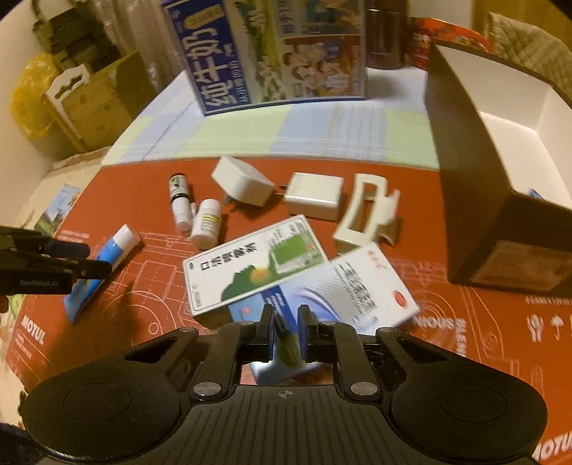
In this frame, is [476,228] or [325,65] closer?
[476,228]

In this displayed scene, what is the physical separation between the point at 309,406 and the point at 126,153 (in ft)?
1.65

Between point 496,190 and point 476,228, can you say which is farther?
point 476,228

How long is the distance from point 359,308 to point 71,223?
0.44 meters

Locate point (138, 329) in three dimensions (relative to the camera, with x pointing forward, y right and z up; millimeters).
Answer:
(225, -142, -80)

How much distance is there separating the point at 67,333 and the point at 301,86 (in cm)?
47.2

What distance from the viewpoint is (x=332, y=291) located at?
0.580 feet

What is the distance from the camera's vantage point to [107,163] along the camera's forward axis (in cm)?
40.7

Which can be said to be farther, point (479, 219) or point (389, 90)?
point (389, 90)

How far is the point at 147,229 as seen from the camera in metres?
0.29

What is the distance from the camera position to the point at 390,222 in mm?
229

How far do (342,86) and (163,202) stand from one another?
1.026ft

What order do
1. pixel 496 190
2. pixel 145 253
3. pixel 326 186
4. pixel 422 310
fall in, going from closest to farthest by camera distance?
pixel 496 190 → pixel 422 310 → pixel 326 186 → pixel 145 253

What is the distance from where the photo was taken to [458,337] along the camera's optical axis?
177 millimetres

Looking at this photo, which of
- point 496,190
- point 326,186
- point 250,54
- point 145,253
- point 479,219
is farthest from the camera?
point 250,54

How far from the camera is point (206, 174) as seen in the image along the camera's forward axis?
0.33 meters

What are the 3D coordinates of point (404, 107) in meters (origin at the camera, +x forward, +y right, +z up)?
(0.353, 0.190, 0.222)

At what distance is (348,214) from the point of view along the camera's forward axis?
227 millimetres

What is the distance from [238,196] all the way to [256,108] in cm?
23.4

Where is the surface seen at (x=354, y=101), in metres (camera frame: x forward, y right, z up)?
(0.374, 0.111, 0.234)

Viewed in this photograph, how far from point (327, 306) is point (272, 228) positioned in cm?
8.7

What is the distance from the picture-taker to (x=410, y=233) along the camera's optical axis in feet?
0.78

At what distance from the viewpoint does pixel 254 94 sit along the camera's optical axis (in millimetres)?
377
